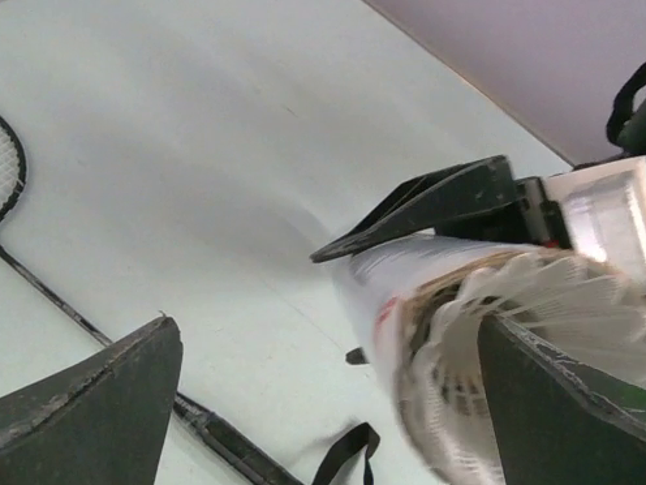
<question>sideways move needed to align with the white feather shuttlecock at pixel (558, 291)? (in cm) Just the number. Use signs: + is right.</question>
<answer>6.0</answer>
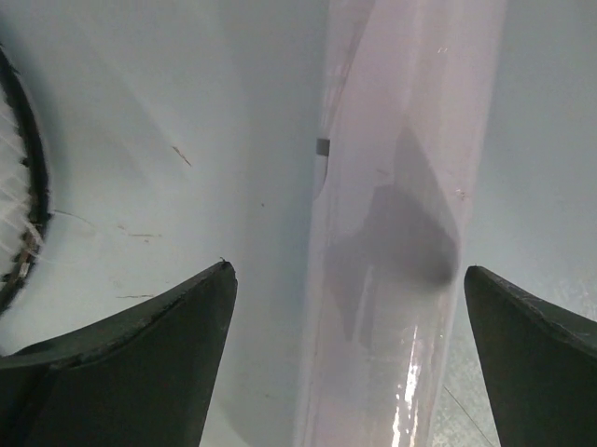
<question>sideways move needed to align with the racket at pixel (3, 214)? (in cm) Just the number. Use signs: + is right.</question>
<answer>-13.4</answer>
